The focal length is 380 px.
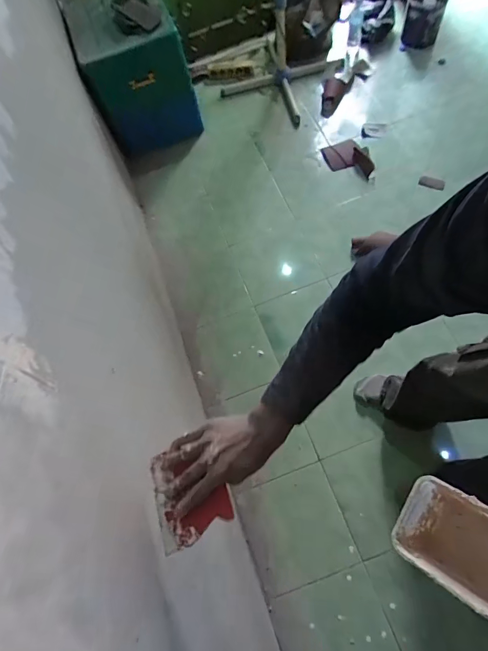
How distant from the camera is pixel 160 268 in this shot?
139.3 centimetres

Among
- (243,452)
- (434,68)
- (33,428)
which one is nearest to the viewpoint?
(33,428)

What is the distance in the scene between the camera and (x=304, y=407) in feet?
1.65

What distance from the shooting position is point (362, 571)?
1.09m

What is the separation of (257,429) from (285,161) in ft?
4.89

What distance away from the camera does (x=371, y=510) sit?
1143 millimetres

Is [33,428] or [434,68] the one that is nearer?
[33,428]

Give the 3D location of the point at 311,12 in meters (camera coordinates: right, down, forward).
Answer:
(0.362, -1.684, 2.066)

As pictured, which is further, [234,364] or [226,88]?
[226,88]

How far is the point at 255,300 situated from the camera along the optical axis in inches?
57.23

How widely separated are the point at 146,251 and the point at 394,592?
4.240 feet

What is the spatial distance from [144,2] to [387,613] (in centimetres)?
216.6

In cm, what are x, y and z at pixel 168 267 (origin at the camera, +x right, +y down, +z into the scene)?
(-27.5, -21.3, 140.7)

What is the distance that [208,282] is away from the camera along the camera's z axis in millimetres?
1456

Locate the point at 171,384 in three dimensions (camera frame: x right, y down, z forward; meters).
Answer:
(-0.247, 0.203, 1.319)

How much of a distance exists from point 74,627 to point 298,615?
98.7 cm

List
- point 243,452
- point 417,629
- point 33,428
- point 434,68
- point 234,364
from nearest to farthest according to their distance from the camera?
point 33,428 → point 243,452 → point 417,629 → point 234,364 → point 434,68

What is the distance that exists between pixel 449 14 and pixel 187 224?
1549 mm

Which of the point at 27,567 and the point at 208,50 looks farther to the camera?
the point at 208,50

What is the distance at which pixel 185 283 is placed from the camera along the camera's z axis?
143.0 centimetres

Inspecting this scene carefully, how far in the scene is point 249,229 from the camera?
1602 millimetres

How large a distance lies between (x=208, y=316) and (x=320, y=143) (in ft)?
3.16

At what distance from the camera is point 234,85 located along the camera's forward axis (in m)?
1.89
